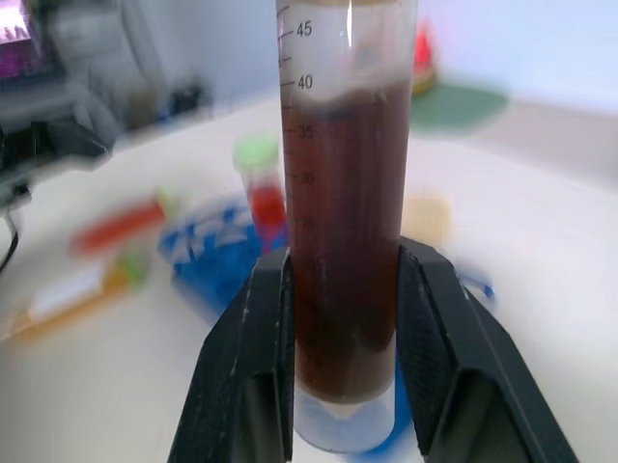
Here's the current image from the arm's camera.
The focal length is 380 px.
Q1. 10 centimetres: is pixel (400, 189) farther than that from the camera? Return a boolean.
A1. false

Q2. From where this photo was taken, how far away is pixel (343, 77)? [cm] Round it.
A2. 7 centimetres

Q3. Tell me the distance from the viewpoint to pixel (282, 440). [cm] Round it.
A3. 7 centimetres

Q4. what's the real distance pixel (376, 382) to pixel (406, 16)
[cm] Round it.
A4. 8 centimetres

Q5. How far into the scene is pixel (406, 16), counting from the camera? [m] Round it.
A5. 0.07 metres

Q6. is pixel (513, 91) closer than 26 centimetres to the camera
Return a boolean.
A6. false

